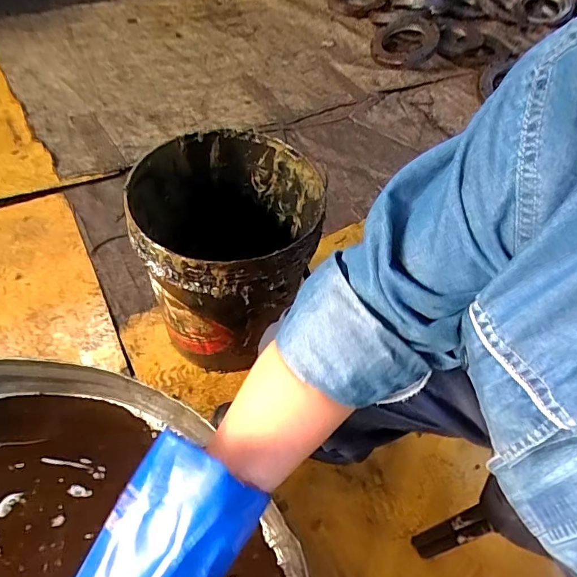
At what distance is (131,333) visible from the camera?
850 mm

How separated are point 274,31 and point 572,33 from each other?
1350mm

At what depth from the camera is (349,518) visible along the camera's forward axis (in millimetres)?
726

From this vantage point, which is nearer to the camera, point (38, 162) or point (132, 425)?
point (132, 425)

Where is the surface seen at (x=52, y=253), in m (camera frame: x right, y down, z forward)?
(-0.494, -0.074, 0.934)

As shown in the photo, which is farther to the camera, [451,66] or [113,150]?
[451,66]

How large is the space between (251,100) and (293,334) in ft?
3.38

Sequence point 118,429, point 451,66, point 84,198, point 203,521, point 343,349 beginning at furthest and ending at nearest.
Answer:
point 451,66, point 84,198, point 118,429, point 343,349, point 203,521

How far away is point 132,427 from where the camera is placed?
1.583 ft

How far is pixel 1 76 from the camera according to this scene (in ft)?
3.92

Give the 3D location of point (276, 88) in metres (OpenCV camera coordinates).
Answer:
(-0.035, -0.565, 1.268)

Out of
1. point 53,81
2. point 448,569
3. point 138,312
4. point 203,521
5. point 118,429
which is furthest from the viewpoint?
point 53,81

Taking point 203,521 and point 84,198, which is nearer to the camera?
point 203,521

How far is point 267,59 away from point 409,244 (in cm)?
120.8

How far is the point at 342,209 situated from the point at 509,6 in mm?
879

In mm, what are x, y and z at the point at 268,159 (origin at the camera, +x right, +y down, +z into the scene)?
(-33, -215, 749)

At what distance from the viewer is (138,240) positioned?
0.60 m

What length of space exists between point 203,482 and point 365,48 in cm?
137.8

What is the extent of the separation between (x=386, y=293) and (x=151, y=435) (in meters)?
0.32

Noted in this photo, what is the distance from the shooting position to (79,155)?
1.04 metres

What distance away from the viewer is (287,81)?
1.29 m

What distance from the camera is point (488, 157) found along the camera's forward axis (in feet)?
0.81

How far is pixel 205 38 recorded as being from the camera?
4.048 feet
